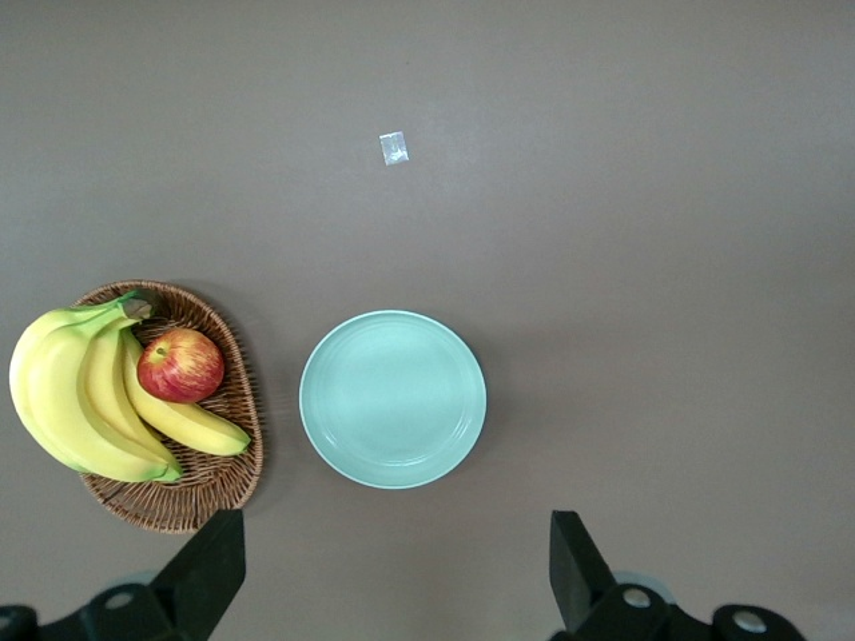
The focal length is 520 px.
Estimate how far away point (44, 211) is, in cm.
54.4
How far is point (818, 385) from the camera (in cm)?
57.1
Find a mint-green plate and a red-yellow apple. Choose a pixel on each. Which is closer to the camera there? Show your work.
Mint-green plate: at (393, 393), depth ≈ 57.1 cm
Red-yellow apple: at (179, 367), depth ≈ 49.7 cm
Depths: 49.7 < 57.1
Answer: red-yellow apple
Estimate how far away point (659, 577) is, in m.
0.614
